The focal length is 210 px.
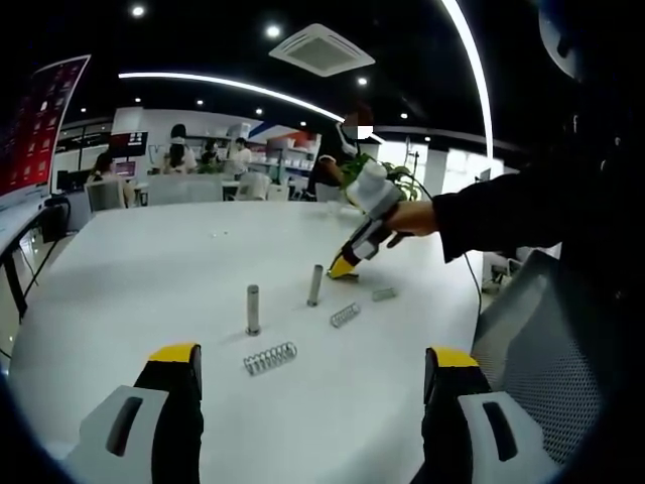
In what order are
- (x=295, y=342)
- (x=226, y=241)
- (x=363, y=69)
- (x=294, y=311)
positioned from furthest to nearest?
(x=363, y=69) → (x=226, y=241) → (x=294, y=311) → (x=295, y=342)

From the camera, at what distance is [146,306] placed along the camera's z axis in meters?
0.205

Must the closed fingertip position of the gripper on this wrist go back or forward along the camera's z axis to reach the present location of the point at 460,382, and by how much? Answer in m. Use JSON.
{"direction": "back", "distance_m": 0.054}

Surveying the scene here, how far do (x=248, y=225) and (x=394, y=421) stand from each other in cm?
65.4

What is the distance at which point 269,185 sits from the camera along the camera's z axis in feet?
9.887

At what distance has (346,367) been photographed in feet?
0.629

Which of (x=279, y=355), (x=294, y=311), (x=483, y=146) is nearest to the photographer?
(x=279, y=355)

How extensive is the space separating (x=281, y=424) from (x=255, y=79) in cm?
430.7

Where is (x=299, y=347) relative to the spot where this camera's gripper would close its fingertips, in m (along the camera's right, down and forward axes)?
(-0.024, 0.044, 0.095)

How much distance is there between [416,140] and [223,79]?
4297 mm

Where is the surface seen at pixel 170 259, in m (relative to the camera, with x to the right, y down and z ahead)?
(-0.286, 0.017, 0.341)

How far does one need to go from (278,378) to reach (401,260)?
469 millimetres

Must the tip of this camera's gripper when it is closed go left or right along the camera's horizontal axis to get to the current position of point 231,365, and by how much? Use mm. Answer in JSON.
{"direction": "left", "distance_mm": 86}

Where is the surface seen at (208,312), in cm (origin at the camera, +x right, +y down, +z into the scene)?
(-13.9, 7.6, 23.4)

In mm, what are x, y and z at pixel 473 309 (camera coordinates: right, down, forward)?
(302, 114, 330)

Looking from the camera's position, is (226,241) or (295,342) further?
(226,241)

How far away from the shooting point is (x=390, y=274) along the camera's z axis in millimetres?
441

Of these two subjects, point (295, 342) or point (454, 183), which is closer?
point (295, 342)

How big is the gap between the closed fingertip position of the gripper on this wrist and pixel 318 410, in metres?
0.076

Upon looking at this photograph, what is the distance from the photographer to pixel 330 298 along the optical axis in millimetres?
317

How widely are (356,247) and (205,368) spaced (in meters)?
0.271

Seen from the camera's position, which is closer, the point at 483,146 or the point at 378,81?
the point at 378,81

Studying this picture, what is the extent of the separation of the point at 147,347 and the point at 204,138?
474.4 centimetres

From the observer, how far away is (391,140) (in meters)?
4.711

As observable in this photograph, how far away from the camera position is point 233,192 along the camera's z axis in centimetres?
289.1

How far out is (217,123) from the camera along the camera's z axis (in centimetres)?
360.0

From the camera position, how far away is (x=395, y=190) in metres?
0.304
